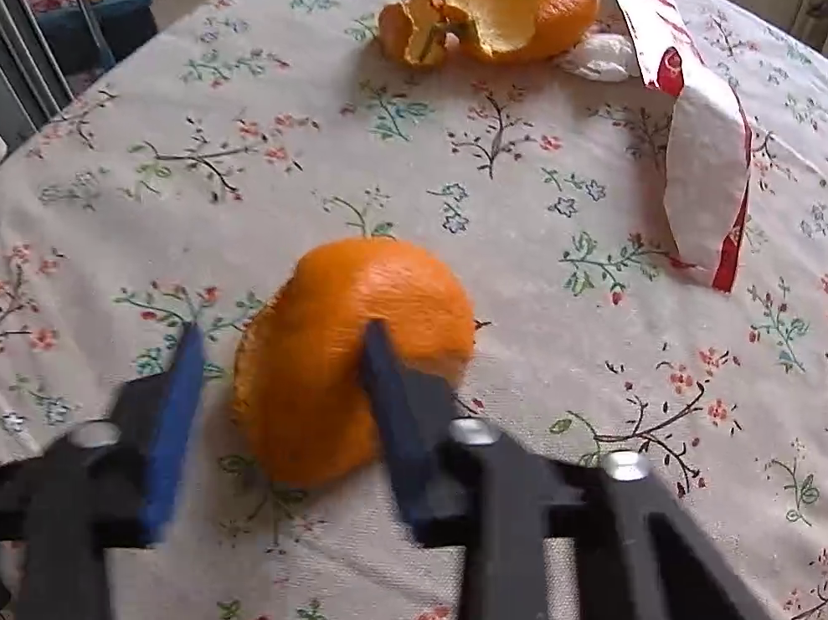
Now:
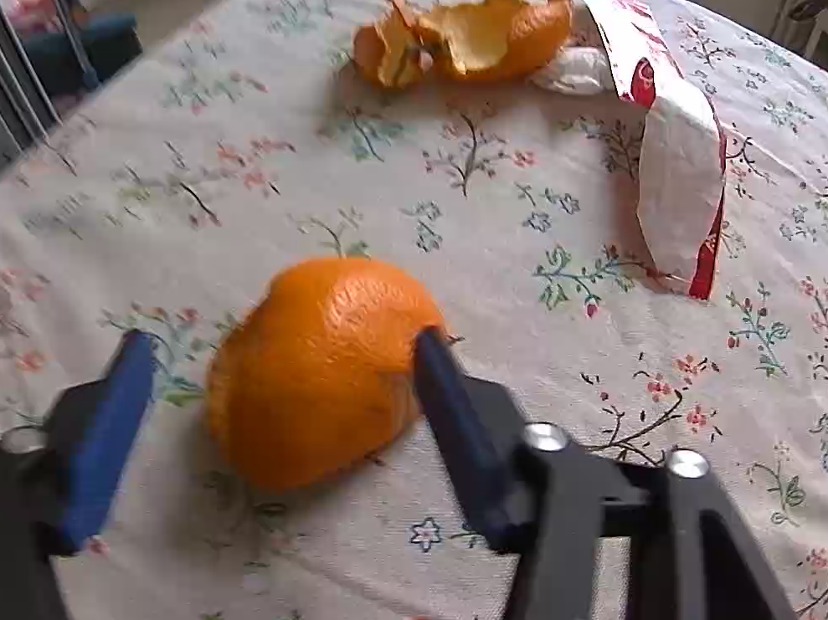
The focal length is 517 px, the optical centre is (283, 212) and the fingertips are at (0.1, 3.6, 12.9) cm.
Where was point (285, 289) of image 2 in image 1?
[317, 267]
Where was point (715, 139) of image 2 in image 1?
[741, 130]
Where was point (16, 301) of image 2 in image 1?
[30, 277]
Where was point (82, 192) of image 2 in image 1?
[99, 166]
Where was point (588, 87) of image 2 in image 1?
[613, 74]
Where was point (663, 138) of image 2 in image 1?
[690, 127]
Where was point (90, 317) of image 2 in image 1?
[106, 294]
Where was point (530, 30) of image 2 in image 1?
[557, 14]
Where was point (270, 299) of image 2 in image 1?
[295, 282]
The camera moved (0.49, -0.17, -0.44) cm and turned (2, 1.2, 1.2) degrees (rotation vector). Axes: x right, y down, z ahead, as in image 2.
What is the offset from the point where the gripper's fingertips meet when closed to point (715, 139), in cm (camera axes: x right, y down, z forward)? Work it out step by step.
In image 1: (741, 130)
Lens distortion: too large to triangulate
Depth by eye ≈ 15.8 cm
Right of the camera ≈ 18.1 cm
Down from the camera ≈ -3.1 cm
Offset = (right, down, depth) - fingertips = (18.1, -3.1, 15.8) - (0.1, 3.6, 12.9) = (18.0, -6.7, 2.9) cm
Between the fingers? no
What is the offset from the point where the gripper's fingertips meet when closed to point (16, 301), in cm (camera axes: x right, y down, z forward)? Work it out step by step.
In image 1: (30, 277)
Lens distortion: too large to triangulate
Depth by eye ≈ 18.8 cm
Right of the camera ≈ -10.9 cm
Down from the camera ≈ 3.6 cm
Offset = (right, down, depth) - fingertips = (-10.9, 3.6, 18.8) - (0.1, 3.6, 12.9) = (-11.0, 0.0, 5.9) cm
Between the fingers? no
